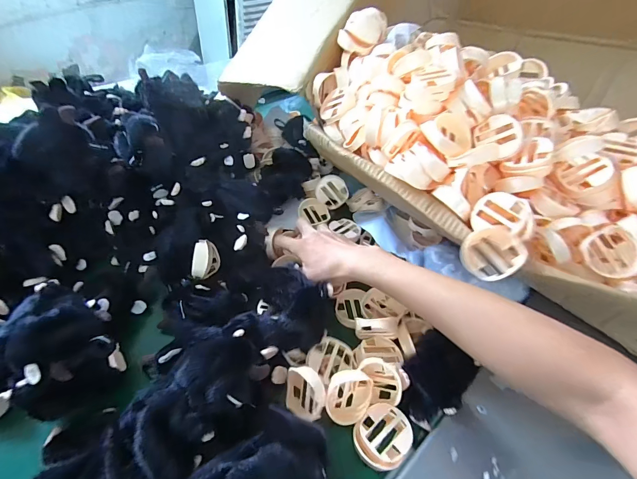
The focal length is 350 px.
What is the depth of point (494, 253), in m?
0.37
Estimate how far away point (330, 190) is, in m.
0.61
